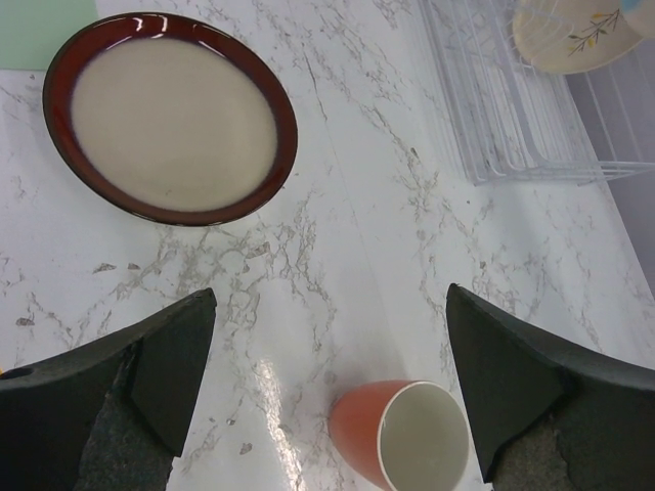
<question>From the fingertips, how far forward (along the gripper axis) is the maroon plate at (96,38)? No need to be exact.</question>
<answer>Close to 10 inches.</answer>
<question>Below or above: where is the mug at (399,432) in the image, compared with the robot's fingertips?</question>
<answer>In the image, the mug at (399,432) is below the robot's fingertips.</answer>
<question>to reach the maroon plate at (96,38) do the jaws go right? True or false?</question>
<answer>False</answer>
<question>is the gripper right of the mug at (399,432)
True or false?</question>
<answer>False</answer>
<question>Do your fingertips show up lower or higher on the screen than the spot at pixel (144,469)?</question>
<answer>The fingertips are higher in the photo.</answer>
